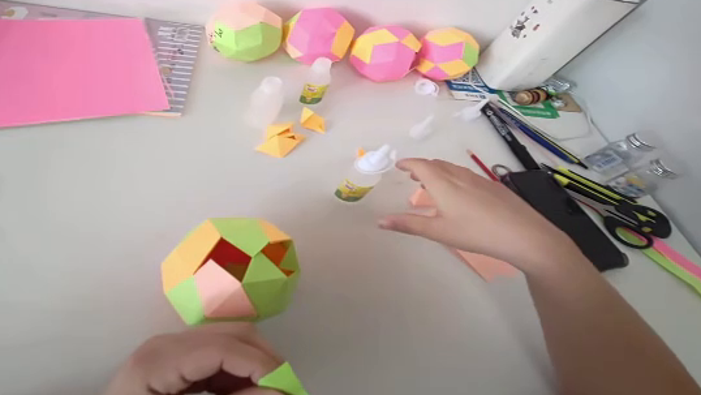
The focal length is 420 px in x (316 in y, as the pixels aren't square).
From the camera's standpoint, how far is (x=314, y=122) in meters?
0.468

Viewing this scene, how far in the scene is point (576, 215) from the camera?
50.7cm

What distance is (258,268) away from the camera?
0.936ft

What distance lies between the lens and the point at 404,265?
1.343 feet

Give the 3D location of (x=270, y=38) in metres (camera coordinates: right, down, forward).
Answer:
(-0.096, -0.250, 0.453)

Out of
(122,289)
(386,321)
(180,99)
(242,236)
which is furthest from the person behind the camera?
(180,99)

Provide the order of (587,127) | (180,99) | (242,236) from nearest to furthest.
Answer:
(242,236) → (180,99) → (587,127)

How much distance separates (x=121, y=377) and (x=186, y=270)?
0.078 meters

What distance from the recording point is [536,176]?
52.5 cm

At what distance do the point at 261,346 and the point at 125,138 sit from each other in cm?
28.5

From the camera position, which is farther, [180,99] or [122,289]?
[180,99]

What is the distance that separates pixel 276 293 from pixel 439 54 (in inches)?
16.88

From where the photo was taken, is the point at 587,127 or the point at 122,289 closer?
the point at 122,289

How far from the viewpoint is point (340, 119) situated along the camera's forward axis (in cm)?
48.6

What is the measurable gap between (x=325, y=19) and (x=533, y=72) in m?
0.316

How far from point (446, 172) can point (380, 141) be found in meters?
0.176

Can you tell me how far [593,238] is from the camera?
0.496m

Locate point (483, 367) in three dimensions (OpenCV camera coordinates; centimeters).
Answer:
(10.5, 17.6, 40.1)

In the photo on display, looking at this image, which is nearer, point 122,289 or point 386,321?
point 122,289

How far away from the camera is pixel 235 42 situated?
0.434 meters

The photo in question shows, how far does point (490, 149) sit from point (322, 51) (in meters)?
0.266

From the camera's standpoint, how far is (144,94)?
41.6cm

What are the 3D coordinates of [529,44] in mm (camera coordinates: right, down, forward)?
(241, -269, 530)
